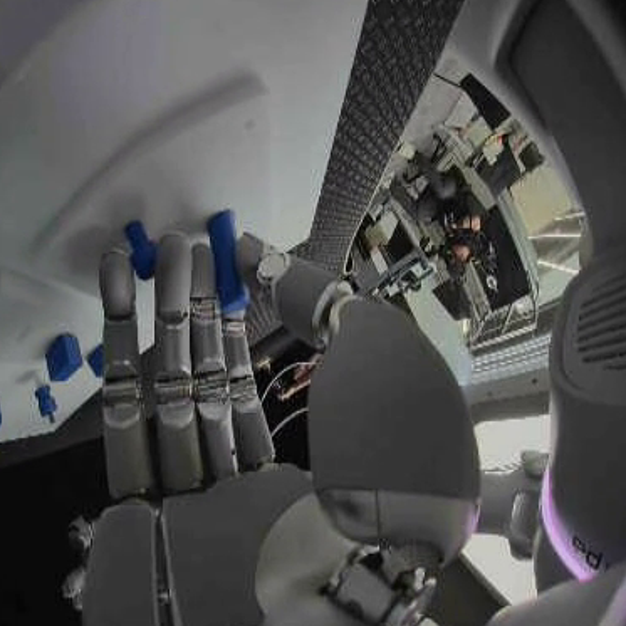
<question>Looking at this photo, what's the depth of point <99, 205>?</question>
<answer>5.8 centimetres</answer>
